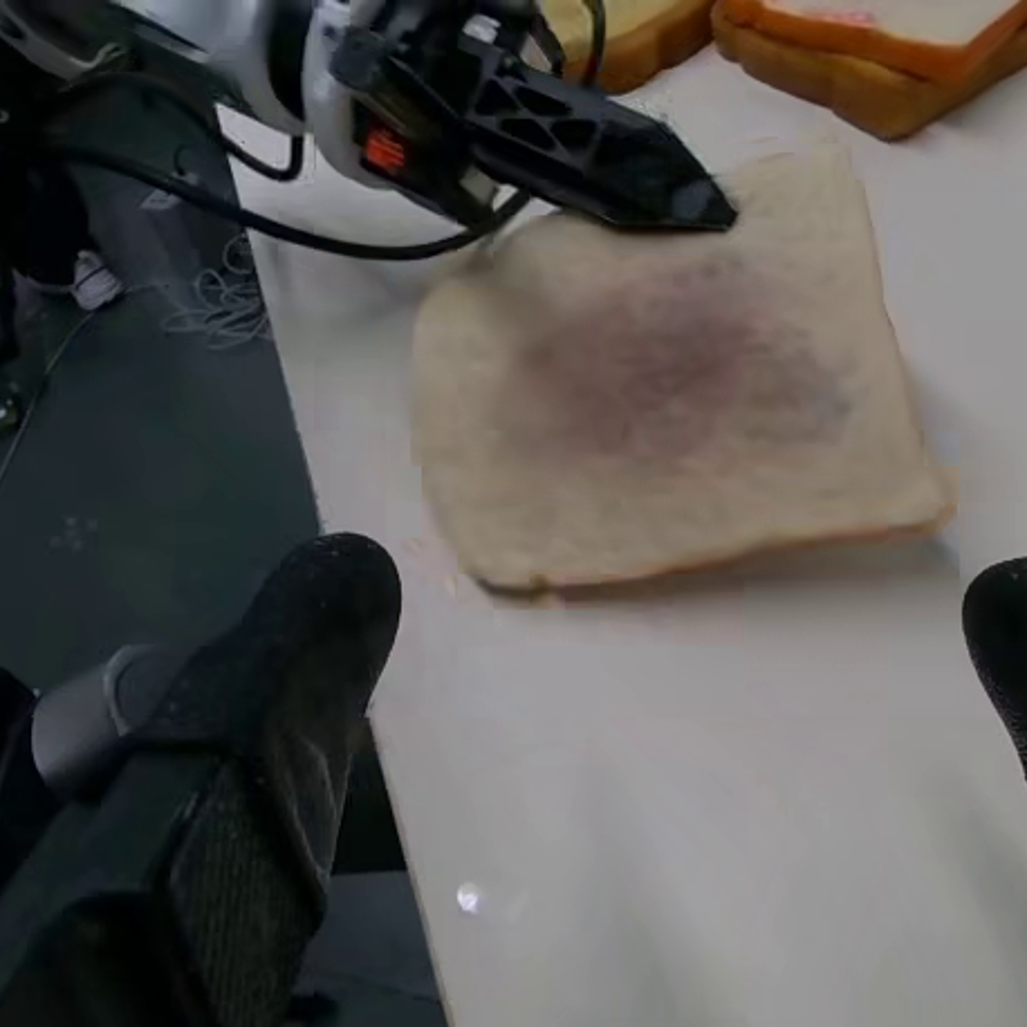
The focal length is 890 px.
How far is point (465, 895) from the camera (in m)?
0.198
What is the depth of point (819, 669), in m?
0.214
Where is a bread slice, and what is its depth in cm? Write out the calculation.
Position in the image: (642, 404)
Opposite edges: (418, 458), (893, 333)
Apparent size = √((893 - 418)² + (458 - 333)²) = 491 px
Actual size ≈ 14.4 cm
Depth = focal length · actual size / apparent size = 890 · 14.4 / 491 = 26.1 cm
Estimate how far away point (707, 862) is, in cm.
19.3
